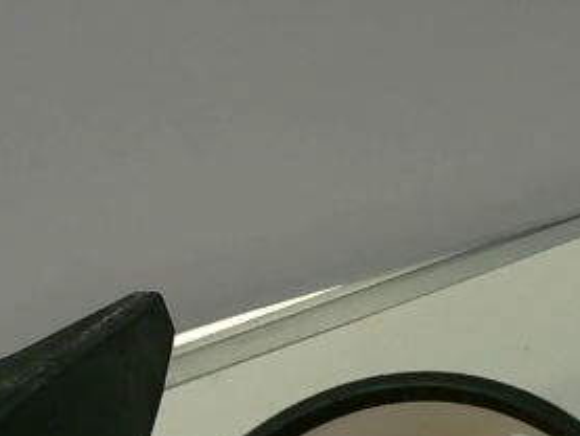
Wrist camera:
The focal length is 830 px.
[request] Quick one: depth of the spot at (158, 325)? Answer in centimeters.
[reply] roughly 15.3 centimeters
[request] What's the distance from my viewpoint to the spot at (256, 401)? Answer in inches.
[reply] roughly 25.6 inches
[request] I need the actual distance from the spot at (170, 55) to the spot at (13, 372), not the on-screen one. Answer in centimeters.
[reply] roughly 44.2 centimeters
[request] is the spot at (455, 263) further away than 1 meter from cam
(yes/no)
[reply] no
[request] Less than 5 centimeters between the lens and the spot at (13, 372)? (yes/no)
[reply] no
